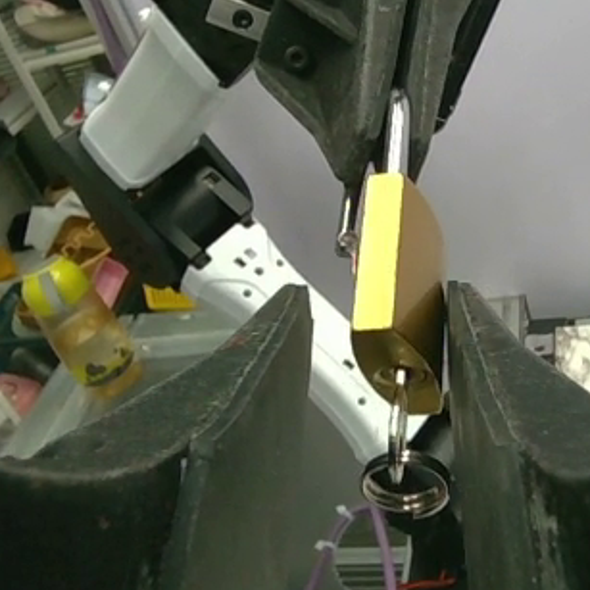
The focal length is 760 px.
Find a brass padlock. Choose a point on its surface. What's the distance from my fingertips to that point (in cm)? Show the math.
Where the fingertips would meet: pixel (377, 300), depth ≈ 14.9 cm
Brass padlock: pixel (400, 254), depth ≈ 12.7 cm
Forward = object depth − fingertip depth = 12.7 − 14.9 = -2.2 cm
Right of the fingertips ≈ 0.5 cm
Down from the fingertips ≈ -1.0 cm
Total distance = √(forward² + right² + down²) = √((-2.2)² + 0.5² + (-1.0)²) = 2.5 cm
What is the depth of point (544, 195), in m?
0.75
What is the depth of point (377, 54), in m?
0.16
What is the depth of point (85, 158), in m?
0.50
